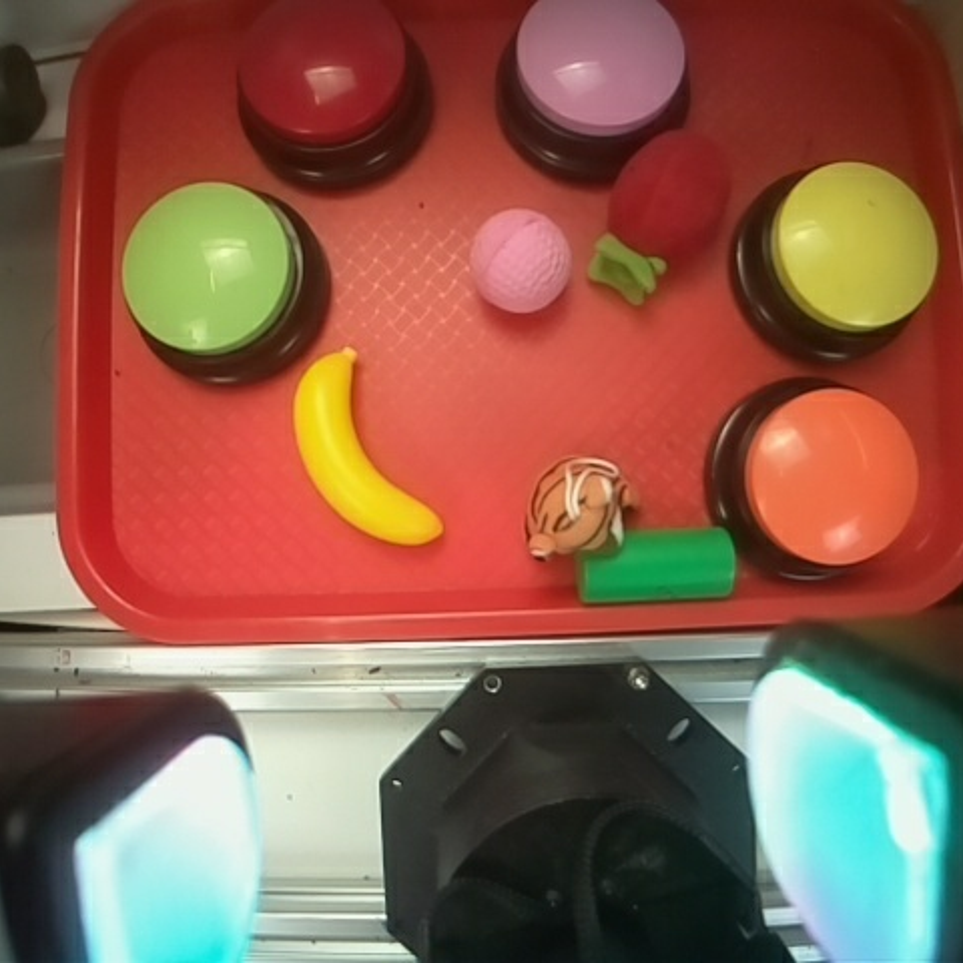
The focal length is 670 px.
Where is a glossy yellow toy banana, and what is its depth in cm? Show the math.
Location: (358, 450)
Edges: (309, 368), (398, 545)
Span in pixels = sqrt((398 - 309)**2 + (545 - 368)**2) = 198 px
Actual span ~ 8.3 cm
Depth = focal length * actual span / span in pixels = 670 * 8.3 / 198 = 28.1 cm
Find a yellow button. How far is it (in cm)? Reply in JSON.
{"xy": [849, 253], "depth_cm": 26.9}
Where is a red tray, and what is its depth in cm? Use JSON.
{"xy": [199, 580], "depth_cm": 28.9}
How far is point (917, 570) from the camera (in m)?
0.293
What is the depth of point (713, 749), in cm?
26.5
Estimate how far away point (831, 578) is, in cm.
28.9
